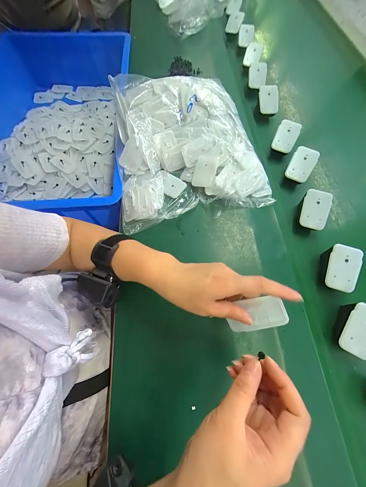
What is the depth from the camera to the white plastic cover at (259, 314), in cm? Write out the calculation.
Edges: (226, 318), (286, 309)
Actual size across the line of sight ~ 7.3 cm
Size in pixels = sqrt((286 - 226)**2 + (318 - 309)**2) = 61 px
Focal length ~ 180 px
Depth = focal length * actual size / size in pixels = 180 * 7.3 / 61 = 21.5 cm
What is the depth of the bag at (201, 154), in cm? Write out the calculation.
Edges: (122, 200), (274, 200)
Actual size across the line of sight ~ 30.6 cm
Size in pixels = 274 - 122 = 152 px
Depth = focal length * actual size / size in pixels = 180 * 30.6 / 152 = 36.2 cm
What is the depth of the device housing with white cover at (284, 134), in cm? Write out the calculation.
Edges: (292, 121), (279, 152)
Actual size across the line of sight ~ 7.0 cm
Size in pixels = sqrt((292 - 279)**2 + (152 - 121)**2) = 34 px
Depth = focal length * actual size / size in pixels = 180 * 7.0 / 34 = 37.1 cm
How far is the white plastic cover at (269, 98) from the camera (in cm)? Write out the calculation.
Edges: (268, 85), (268, 115)
Actual size across the line of sight ~ 7.0 cm
Size in pixels = 115 - 85 = 30 px
Depth = focal length * actual size / size in pixels = 180 * 7.0 / 30 = 42.0 cm
